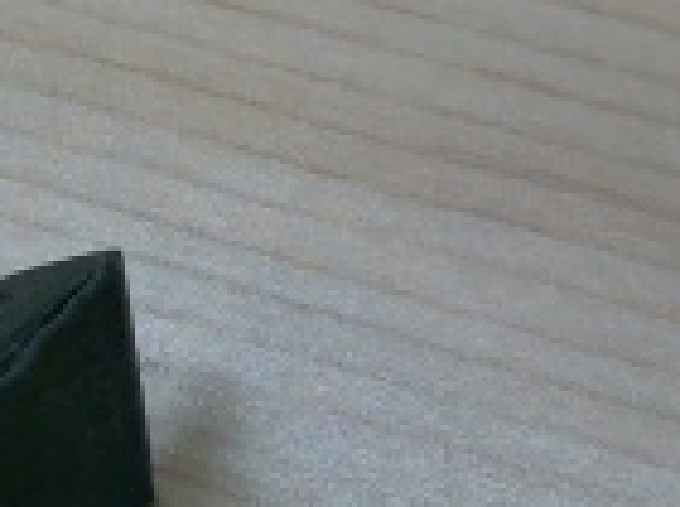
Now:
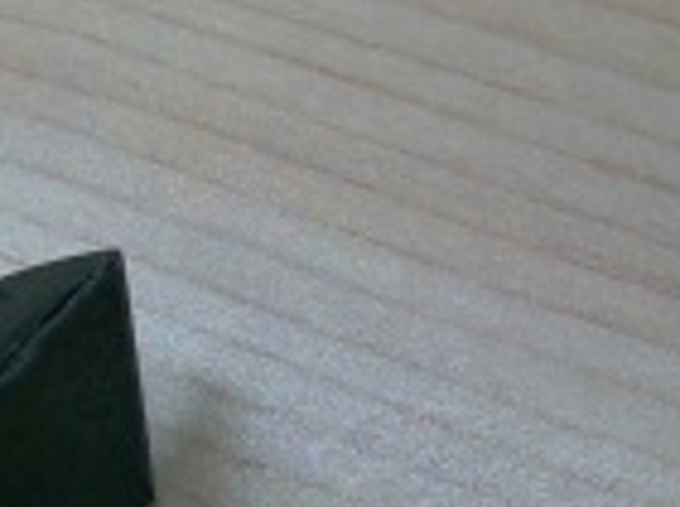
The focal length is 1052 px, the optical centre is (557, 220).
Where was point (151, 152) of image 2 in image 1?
[54, 88]
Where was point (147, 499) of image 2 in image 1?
on the gripper
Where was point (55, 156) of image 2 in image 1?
out of view
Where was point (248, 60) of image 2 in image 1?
out of view
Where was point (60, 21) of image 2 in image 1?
out of view
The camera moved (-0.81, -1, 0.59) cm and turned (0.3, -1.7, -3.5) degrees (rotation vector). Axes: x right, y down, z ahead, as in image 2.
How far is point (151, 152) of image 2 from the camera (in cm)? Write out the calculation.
Match in image 1: (54, 88)
Lens distortion: small
Without the rotation = (54, 88) rotated by (-0.3, 1.7, 3.5) degrees = (101, 66)
Disparity in y = 66 - 152 = -86 px
Pixels from centre = 66 - 220 = -154 px
Depth = (focal length · move down - pixels from centre · move ahead) / disparity = (1052 · (-1) - (-154) · 0.59) / (-86) = (-1052 - (-90.86)) / (-86) = -961.14 / (-86) = 11.2 cm
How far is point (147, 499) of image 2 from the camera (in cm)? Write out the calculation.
Match in image 1: it moves with the camera, so can't triangulate
Depth by eye ≈ 9.3 cm
